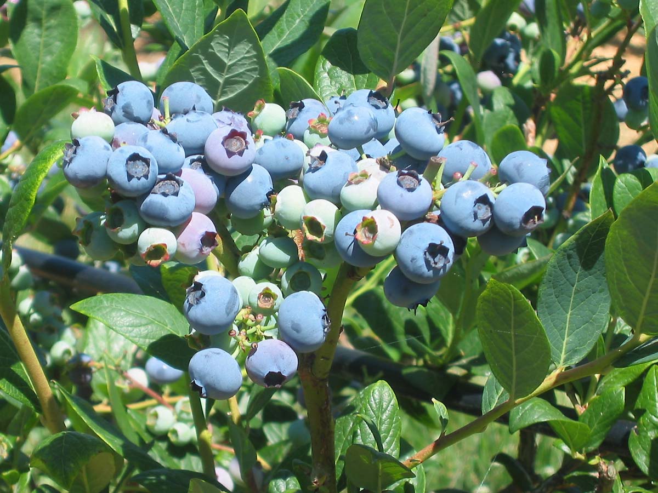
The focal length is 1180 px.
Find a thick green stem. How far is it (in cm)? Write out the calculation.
Pixel: (510, 404)
Opposite edges: (404, 463), (647, 335)
Apparent span = √((647 - 404)² + (463 - 335)²) = 275 px
Physical span ≈ 7.5 cm
Depth = focal length · physical span / apparent span = 1180 · 7.5 / 275 = 32.2 cm
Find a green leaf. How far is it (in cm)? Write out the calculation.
Pixel: (576, 293)
Opposite edges: (562, 366), (595, 219)
Apparent span = √((595 - 562)² + (366 - 219)²) = 151 px
Physical span ≈ 4.1 cm
Depth = focal length · physical span / apparent span = 1180 · 4.1 / 151 = 32.0 cm
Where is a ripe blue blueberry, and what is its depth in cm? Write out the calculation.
Pixel: (425, 253)
Opposite edges: (417, 282), (432, 223)
Apparent span = √((432 - 417)² + (282 - 223)²) = 61 px
Physical span ≈ 1.4 cm
Depth = focal length · physical span / apparent span = 1180 · 1.4 / 61 = 27.1 cm
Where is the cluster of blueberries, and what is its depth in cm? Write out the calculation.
Pixel: (296, 202)
Opposite edges: (66, 176), (540, 212)
Apparent span = √((540 - 66)² + (212 - 176)²) = 475 px
Physical span ≈ 11.8 cm
Depth = focal length · physical span / apparent span = 1180 · 11.8 / 475 = 29.3 cm
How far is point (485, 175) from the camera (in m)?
0.294
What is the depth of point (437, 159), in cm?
29.0
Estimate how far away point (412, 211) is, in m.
0.279
